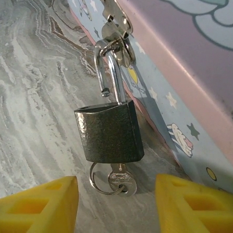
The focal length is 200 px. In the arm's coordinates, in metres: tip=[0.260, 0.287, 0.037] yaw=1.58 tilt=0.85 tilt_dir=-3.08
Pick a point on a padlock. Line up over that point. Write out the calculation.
Padlock: pixel (109, 131)
Spot straight below the gripper: (119, 187)
Error right in the image: about -0.003 m
Error up in the image: about 0.022 m
Image right, in the arm's axes = (cos(yaw), sin(yaw)) = (cos(1.58), sin(1.58)) = (-0.009, 1.000)
Image up, in the arm's axes = (-sin(yaw), cos(yaw)) = (-1.000, -0.009)
Move = error right * image right + error up * image up = -0.003 * (-0.009, 1.000) + 0.022 * (-1.000, -0.009) = (-0.022, -0.003) m
Goal = tip + move = (0.260, 0.287) + (-0.022, -0.003) = (0.238, 0.284) m
Length of the move = sqrt((-0.022)^2 + (-0.003)^2) = 0.022 m
Lined up to begin with (within 0.02 m)? 0.022 >= 0.02, so no
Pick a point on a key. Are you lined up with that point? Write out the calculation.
Key: pixel (122, 180)
Spot straight below the gripper: (119, 187)
Error right in the image: about 0.002 m
Error up in the image: about 0.003 m
Image right, in the arm's axes = (cos(yaw), sin(yaw)) = (cos(1.58), sin(1.58)) = (-0.009, 1.000)
Image up, in the arm's axes = (-sin(yaw), cos(yaw)) = (-1.000, -0.009)
Move = error right * image right + error up * image up = 0.002 * (-0.009, 1.000) + 0.003 * (-1.000, -0.009) = (-0.003, 0.002) m
Goal = tip + move = (0.260, 0.287) + (-0.003, 0.002) = (0.257, 0.289) m
Length of the move = sqrt((-0.003)^2 + 0.002^2) = 0.004 m
Lined up (within 0.02 m)? 0.004 < 0.02, so yes
